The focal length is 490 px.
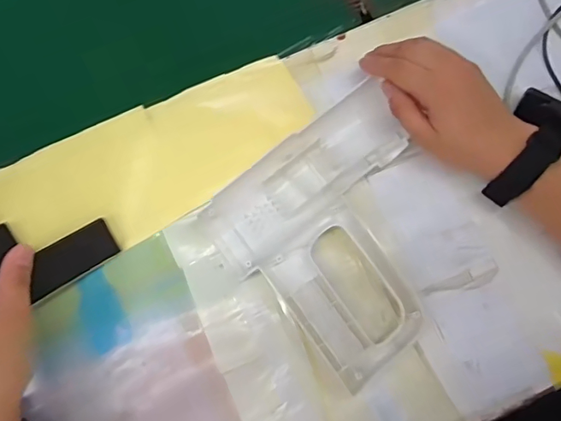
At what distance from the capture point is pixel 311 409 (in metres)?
0.374

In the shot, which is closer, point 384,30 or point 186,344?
point 186,344

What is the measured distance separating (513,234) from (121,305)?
32.2 centimetres

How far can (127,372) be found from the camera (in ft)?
1.261

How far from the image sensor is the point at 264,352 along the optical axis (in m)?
0.382

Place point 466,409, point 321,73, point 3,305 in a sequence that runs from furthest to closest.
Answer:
point 321,73 > point 466,409 > point 3,305

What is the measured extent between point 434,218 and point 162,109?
0.802ft

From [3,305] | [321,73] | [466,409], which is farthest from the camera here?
[321,73]

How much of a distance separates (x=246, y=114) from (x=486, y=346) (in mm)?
275

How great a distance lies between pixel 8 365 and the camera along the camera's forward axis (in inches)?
12.60

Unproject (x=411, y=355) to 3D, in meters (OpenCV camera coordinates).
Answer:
(0.104, 0.115, 0.383)

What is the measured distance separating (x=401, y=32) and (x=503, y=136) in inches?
5.33

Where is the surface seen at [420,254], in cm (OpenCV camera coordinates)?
(11.5, 3.6, 39.9)

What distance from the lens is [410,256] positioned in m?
0.399

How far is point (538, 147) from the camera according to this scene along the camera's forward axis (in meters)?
0.362

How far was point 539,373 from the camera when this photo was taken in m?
0.383

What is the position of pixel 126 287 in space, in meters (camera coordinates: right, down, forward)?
(-0.123, 0.061, 0.399)

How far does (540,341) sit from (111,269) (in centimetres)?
35.0

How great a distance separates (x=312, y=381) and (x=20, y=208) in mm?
248

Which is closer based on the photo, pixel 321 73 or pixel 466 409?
pixel 466 409

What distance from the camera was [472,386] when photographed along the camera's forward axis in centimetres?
37.7

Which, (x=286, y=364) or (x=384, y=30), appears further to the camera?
(x=384, y=30)

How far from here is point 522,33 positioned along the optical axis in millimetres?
431
